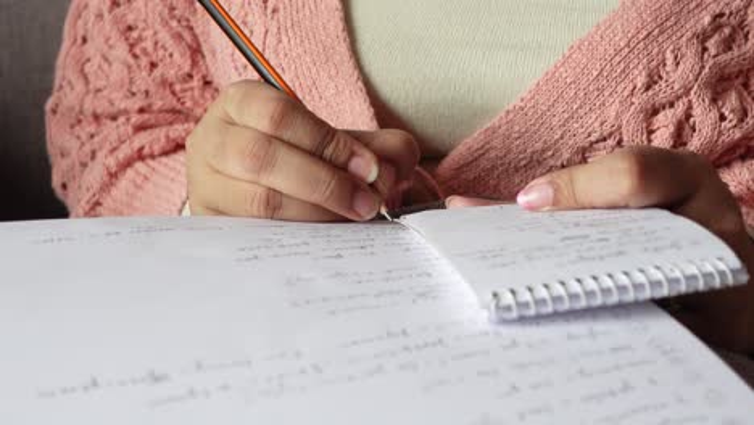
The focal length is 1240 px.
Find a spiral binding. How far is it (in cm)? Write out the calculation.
Position in the image: (613, 290)
Endpoints: (490, 306), (732, 271)
Size in pixels = sqrt((732 - 490)^2 + (306 - 271)^2) = 245 px
True size: about 8.8 cm
Distance from the camera = focal length * true size / size in pixels = 1240 * 8.8 / 245 = 44.5 cm
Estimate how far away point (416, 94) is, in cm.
66.4
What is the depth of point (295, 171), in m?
0.53
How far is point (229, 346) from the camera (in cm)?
41.9
